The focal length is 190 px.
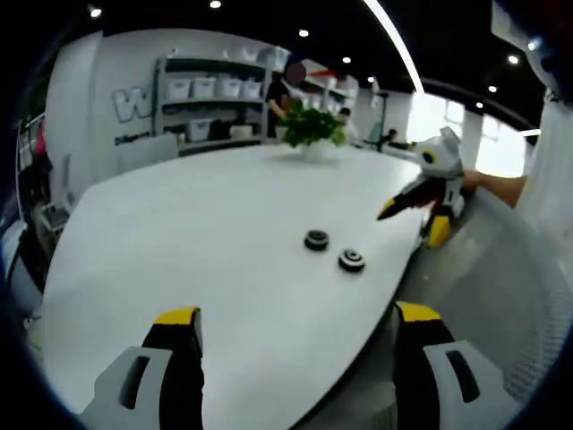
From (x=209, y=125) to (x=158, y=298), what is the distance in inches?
95.79

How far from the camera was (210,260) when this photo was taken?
27.4 centimetres

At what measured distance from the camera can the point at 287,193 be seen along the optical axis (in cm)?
53.0

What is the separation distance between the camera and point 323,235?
0.322m

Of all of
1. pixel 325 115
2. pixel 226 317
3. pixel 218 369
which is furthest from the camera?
pixel 325 115

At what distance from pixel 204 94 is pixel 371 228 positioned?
2.233m

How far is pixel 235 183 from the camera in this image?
583 mm

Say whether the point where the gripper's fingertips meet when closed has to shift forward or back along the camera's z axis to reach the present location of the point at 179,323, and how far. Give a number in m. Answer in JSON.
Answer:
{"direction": "back", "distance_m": 0.038}

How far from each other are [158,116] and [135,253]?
2.014 meters

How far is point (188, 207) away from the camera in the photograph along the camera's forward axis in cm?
42.0

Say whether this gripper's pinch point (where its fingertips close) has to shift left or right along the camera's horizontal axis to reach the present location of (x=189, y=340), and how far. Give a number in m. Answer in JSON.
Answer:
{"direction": "left", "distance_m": 0.053}

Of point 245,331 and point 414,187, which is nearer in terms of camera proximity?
point 245,331

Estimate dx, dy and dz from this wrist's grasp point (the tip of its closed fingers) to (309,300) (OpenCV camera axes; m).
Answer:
(0.018, 0.045, 0.112)

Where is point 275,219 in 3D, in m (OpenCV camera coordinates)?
(-0.037, -0.002, 0.403)

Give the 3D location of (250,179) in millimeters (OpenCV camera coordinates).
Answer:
(-143, -136, 621)

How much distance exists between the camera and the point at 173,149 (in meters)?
1.017

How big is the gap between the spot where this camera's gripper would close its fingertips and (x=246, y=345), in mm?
104

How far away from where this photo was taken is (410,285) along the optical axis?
0.849 feet

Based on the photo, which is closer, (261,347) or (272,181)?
(261,347)

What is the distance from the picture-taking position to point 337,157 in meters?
1.130

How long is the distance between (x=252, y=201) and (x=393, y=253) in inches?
13.61

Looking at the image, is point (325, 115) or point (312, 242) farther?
point (325, 115)

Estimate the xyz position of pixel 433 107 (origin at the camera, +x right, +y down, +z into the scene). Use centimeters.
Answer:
(361.7, -289.2, 321.2)

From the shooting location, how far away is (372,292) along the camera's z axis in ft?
0.787

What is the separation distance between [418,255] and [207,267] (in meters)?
0.382

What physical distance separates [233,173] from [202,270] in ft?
1.642

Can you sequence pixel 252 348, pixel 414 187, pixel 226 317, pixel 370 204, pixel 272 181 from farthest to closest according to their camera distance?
pixel 272 181 → pixel 370 204 → pixel 414 187 → pixel 226 317 → pixel 252 348
